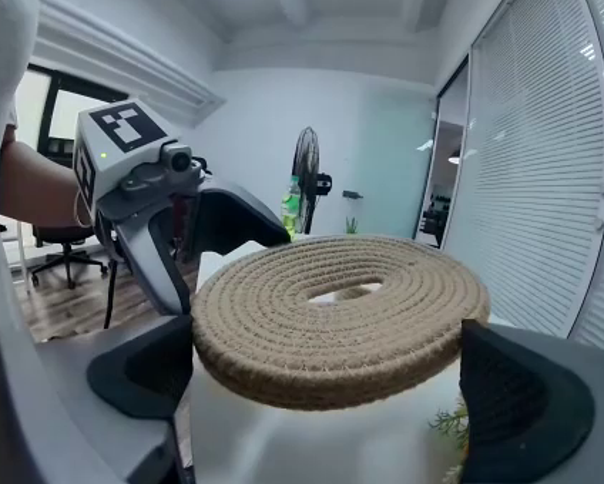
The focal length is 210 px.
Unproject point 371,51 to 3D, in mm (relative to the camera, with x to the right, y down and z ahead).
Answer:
(792, -2261, 1916)

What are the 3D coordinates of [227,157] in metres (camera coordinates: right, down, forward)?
(-1.006, -1.099, 2.659)

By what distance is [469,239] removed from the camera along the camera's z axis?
103.9cm

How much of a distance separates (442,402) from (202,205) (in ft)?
1.15

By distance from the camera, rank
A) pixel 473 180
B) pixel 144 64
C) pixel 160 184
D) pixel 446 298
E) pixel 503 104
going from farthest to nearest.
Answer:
1. pixel 144 64
2. pixel 473 180
3. pixel 503 104
4. pixel 160 184
5. pixel 446 298

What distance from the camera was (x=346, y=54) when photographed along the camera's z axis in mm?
1998

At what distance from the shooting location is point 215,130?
2.64 m

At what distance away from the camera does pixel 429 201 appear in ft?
6.87

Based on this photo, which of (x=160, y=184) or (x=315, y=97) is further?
(x=315, y=97)

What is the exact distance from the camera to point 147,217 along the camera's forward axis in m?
0.15

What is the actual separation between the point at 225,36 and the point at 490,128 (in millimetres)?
3627

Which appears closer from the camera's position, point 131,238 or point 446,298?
point 446,298

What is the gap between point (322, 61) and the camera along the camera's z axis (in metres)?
2.09

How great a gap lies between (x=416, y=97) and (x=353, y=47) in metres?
1.01

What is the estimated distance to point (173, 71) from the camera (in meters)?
1.76

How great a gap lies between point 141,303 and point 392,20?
13.098ft

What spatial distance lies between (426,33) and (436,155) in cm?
166.4

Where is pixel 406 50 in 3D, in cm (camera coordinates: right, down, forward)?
(121.8, -226.6, 179.9)

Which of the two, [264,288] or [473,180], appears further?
[473,180]

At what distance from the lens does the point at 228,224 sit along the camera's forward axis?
0.742 ft

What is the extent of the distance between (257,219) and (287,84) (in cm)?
280.1

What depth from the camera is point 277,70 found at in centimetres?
225.5

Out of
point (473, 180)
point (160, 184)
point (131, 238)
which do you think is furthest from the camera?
point (473, 180)
